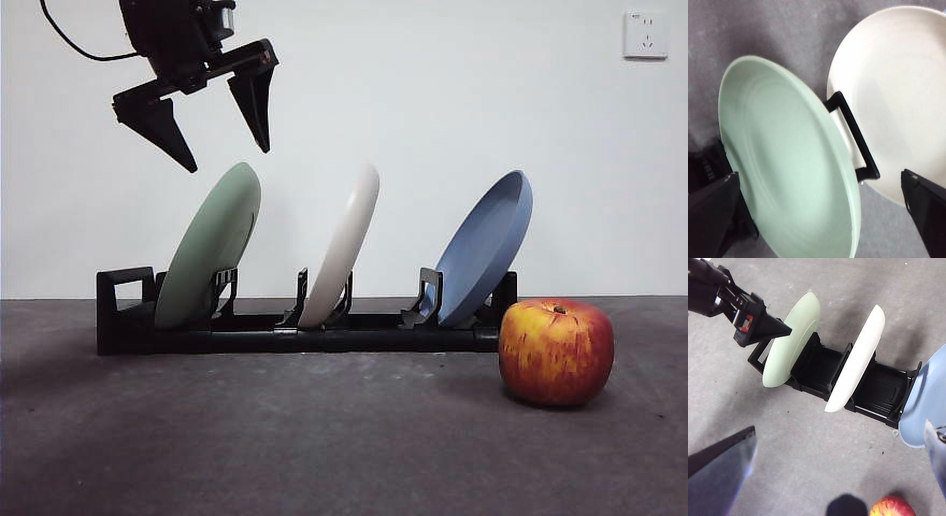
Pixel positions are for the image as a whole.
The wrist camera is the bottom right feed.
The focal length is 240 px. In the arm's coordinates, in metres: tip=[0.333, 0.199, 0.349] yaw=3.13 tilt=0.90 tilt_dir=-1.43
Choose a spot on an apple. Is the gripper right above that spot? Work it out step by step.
Apple: at (893, 508)
Going straight down, the gripper lands at: (876, 495)
Gap right in the image ≈ 0.025 m
Gap up in the image ≈ -0.023 m
Image right, in the arm's axes = (cos(yaw), sin(yaw)) = (cos(3.13), sin(3.13)) = (-1.000, 0.012)
Image up, in the arm's axes = (-sin(yaw), cos(yaw)) = (-0.012, -1.000)
Move = gap right × image right + gap up × image up = 0.025 × (-1.000, 0.012) + (-0.023) × (-0.012, -1.000) = (-0.025, 0.023) m
New position = tip + move = (0.333, 0.199) + (-0.025, 0.023) = (0.308, 0.222) m
Length of the move = √((-0.025)² + 0.023²) = 0.034 m
Lined up (within 0.02 m)? 0.034 ≥ 0.02, so no
